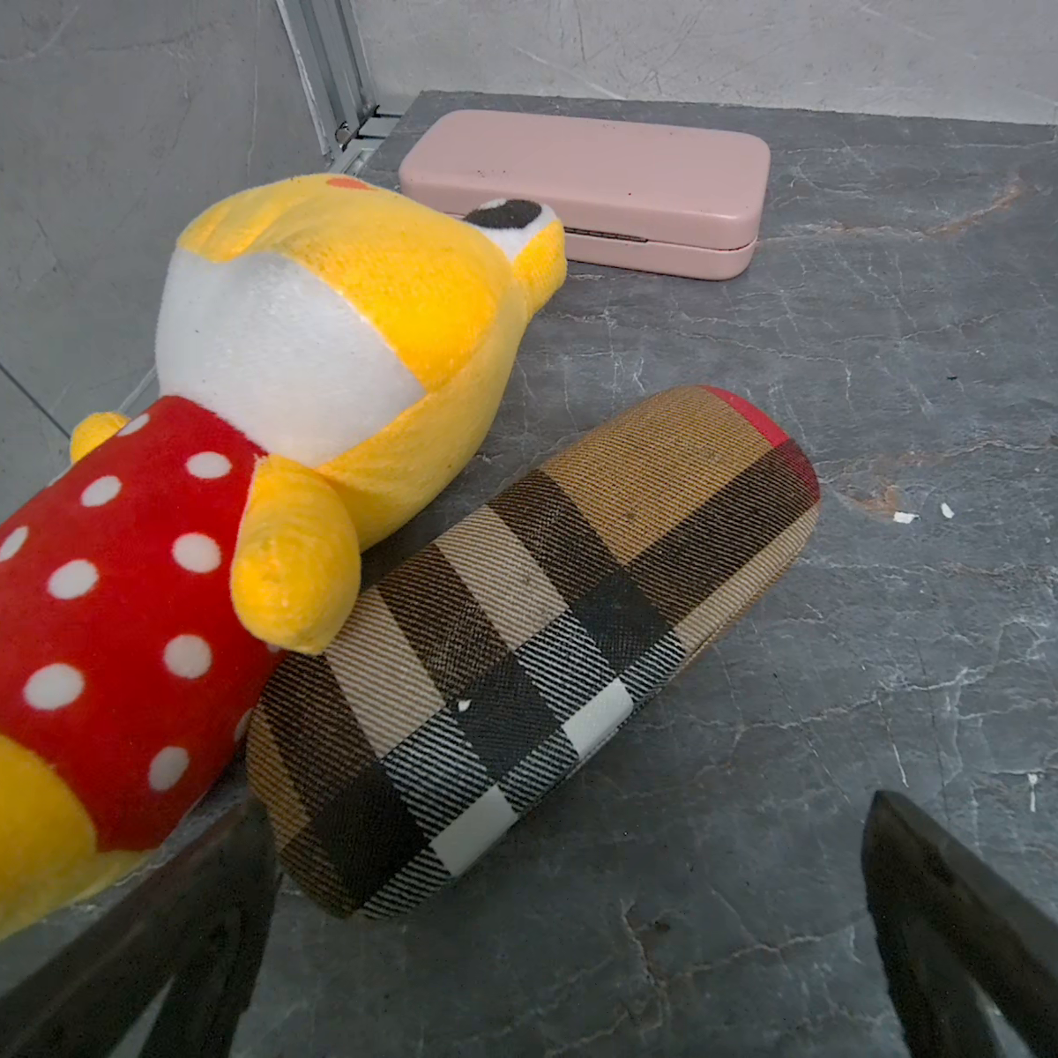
Q1. Judging by the image, which way, down or up, should the pink case at (586, 187) go to reach the plush toy?
A) up
B) down
A1. B) down

Q2. If you use the plaid case at (531, 642) as a reference, is the plush toy on the left or the right in the photo?
A) left
B) right
A2. A) left

Q3. Relative to the plush toy, tell me if the pink case at (586, 187) is right or left in the image.
A) right
B) left
A3. A) right

Q4. If the plaid case at (531, 642) were slid to the pink case at (586, 187), which way would it move in the image, down or up?
A) up
B) down
A4. A) up

Q5. Toward the plaid case at (531, 642): does the pink case at (586, 187) go closer to the camera or farther from the camera?
A) closer
B) farther
A5. A) closer

Q6. Quick one: is the pink case at (586, 187) closer to the lens than the plush toy, or farther?
A) closer
B) farther
A6. B) farther

